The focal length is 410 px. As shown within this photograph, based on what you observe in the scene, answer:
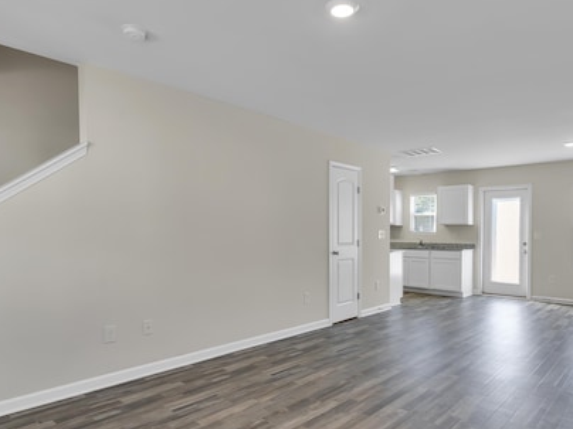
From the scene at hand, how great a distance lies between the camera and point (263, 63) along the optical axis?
10.4ft

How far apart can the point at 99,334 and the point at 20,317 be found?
1.85 feet

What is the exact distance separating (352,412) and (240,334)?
1.73 meters

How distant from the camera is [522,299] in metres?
7.20

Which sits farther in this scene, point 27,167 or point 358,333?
point 358,333

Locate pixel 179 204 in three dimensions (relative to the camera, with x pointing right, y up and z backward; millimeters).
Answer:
(-953, 81, -3757)

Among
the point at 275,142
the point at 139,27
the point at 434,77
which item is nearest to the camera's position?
the point at 139,27

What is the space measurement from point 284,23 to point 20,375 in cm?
293

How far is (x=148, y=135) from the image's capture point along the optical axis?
3590 mm

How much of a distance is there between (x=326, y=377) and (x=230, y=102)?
2.72 metres

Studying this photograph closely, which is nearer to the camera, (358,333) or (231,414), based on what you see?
(231,414)

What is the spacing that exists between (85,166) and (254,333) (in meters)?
2.31

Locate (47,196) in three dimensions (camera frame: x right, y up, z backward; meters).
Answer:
(-1.72, 0.13, -3.07)

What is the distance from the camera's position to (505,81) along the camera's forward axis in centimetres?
337

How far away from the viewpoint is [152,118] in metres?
3.62

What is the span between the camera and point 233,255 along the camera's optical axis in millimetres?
4161

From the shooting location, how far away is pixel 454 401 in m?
2.91

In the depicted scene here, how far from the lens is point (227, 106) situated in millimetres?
4187

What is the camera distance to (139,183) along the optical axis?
3.52 meters

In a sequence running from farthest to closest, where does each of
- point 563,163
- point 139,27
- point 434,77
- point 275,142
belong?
1. point 563,163
2. point 275,142
3. point 434,77
4. point 139,27

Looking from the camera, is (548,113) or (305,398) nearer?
(305,398)

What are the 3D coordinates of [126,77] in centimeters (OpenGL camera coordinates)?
(-129, 111, -347)

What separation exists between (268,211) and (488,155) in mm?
4055
